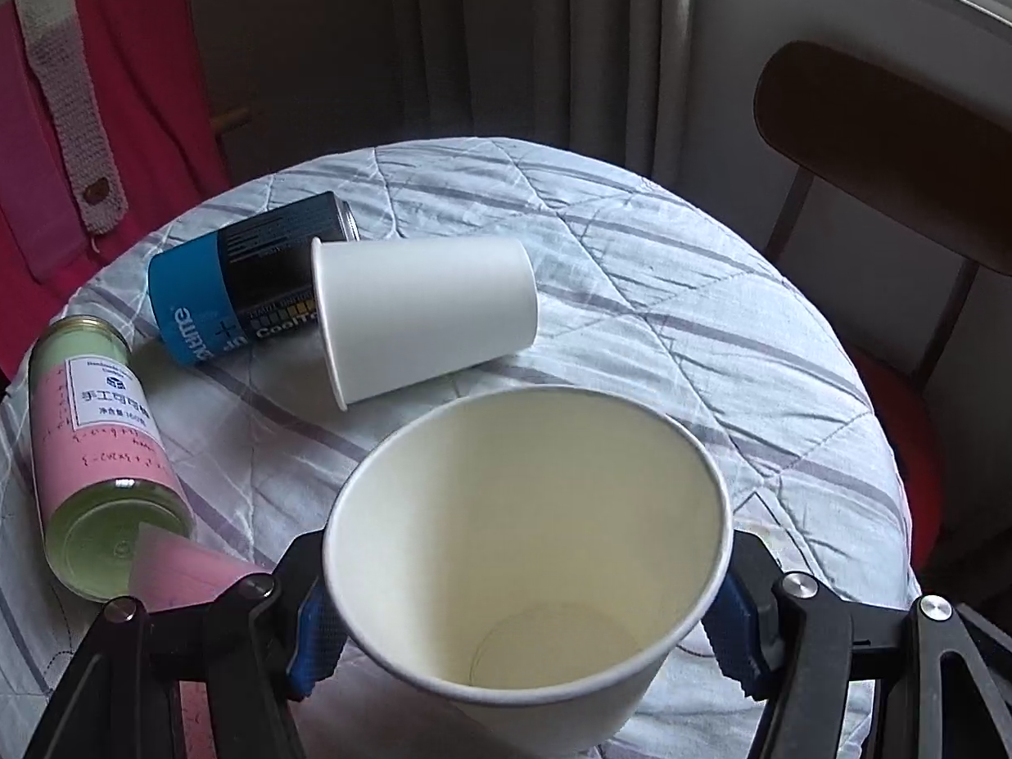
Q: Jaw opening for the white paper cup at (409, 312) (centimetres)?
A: Approximately 5.5 cm
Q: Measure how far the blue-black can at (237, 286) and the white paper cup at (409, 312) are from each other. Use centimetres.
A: Approximately 9.8 cm
